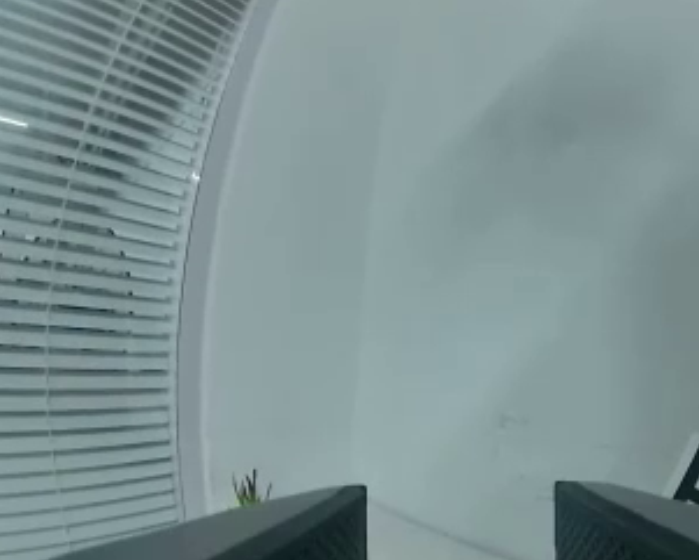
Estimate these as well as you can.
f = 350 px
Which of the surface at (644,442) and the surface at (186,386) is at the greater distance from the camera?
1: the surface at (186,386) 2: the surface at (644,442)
1
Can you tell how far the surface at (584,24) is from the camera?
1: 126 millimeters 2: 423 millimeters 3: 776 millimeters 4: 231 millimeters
2
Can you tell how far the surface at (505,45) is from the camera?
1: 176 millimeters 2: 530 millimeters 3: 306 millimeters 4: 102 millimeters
2
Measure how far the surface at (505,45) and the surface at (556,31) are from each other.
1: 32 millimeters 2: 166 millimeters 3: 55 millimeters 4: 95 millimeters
4
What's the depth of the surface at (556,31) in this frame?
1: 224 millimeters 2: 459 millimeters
2
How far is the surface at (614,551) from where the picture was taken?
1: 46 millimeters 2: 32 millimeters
1
